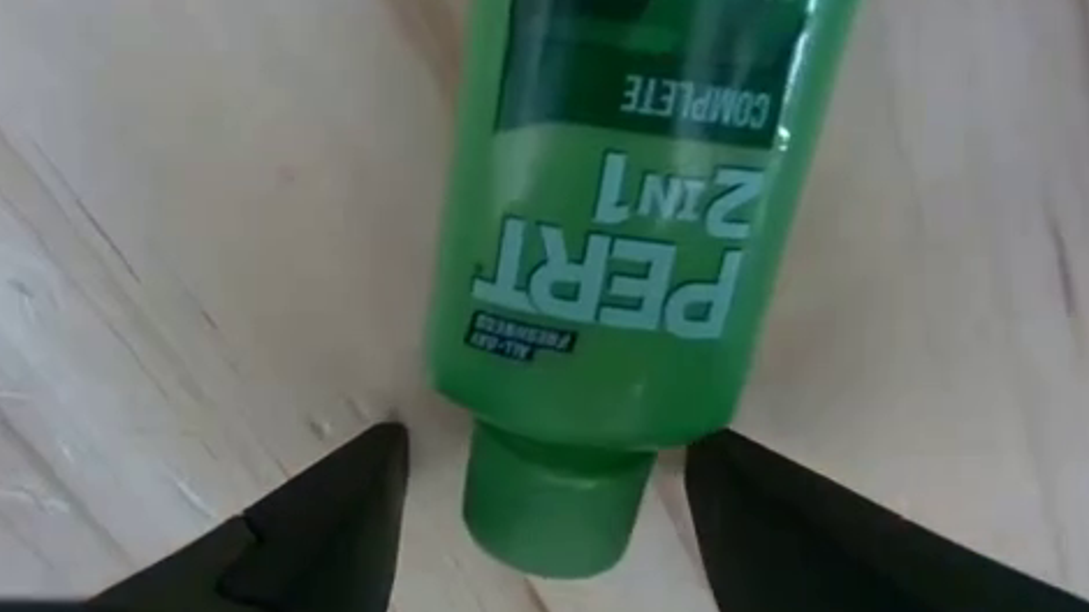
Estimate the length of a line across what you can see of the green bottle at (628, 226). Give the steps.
Real size ~ 3.4 cm
Opposite edges: (448, 199), (782, 250)
Apparent size = sqrt((782 - 448)**2 + (250 - 199)**2) = 338 px
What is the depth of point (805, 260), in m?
0.093
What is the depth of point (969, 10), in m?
0.083
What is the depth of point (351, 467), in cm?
8.7
